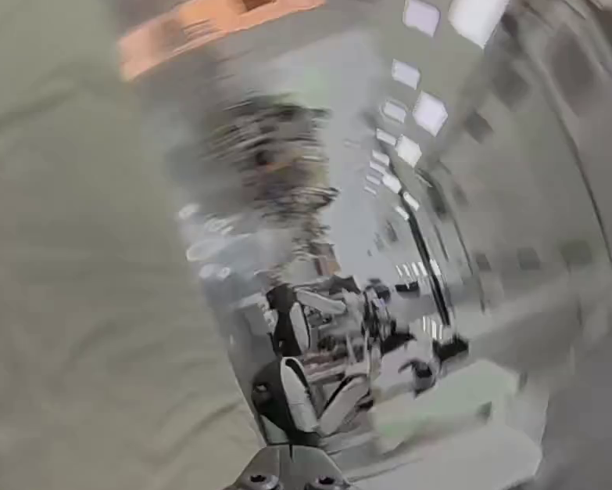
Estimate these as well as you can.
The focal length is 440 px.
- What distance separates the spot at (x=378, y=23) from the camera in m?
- Approximately 7.05 m
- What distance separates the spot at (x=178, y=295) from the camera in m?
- Approximately 1.00 m
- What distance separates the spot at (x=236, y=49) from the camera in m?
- Approximately 7.23 m
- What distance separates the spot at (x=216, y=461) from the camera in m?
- Approximately 0.88 m
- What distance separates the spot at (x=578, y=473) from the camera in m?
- Approximately 1.04 m
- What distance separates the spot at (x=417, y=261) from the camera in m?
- Approximately 8.05 m
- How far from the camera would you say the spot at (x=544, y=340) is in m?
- Approximately 5.94 m
